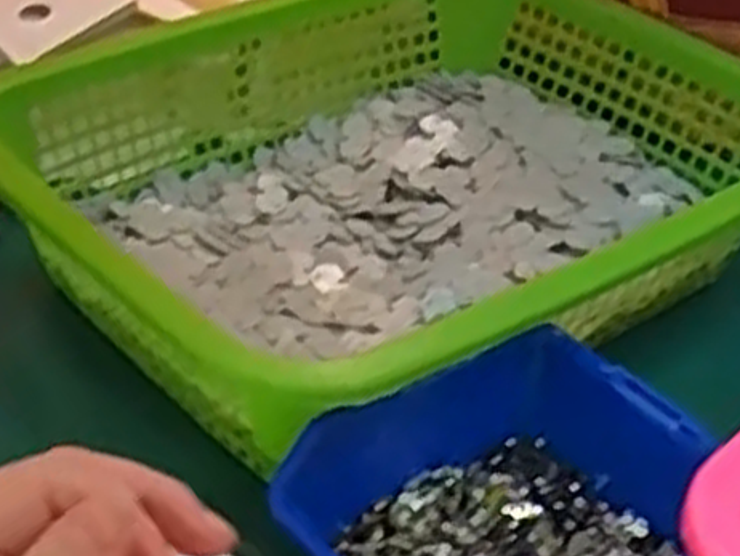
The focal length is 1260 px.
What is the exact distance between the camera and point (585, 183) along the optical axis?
24.63 inches

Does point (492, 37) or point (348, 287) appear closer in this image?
point (348, 287)

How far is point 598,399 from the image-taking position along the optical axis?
48.9cm

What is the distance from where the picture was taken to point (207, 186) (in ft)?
2.06

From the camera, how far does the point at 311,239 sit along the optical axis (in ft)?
2.00

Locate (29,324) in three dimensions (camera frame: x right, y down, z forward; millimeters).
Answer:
(-161, 22, 587)

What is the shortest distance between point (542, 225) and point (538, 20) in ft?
0.49

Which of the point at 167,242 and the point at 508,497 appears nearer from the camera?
the point at 508,497

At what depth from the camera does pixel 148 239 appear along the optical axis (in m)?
0.57

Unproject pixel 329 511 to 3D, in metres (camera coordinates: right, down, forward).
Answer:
(-0.015, 0.084, 0.447)

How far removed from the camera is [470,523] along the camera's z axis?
1.508ft

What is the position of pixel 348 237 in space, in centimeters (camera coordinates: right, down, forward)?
(-1.1, -1.9, 61.3)

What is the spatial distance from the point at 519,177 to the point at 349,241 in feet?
0.30

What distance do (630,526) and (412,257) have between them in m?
0.19

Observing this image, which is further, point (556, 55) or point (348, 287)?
point (556, 55)

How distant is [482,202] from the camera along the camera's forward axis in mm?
620

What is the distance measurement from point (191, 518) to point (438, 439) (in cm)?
18.2

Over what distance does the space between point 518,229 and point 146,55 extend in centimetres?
19.4

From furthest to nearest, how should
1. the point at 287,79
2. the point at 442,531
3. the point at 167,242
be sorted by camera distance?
the point at 287,79 → the point at 167,242 → the point at 442,531

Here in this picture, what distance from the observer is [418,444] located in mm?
473

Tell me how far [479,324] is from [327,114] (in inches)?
11.17

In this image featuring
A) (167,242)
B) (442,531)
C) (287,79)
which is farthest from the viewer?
(287,79)

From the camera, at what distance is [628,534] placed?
456mm
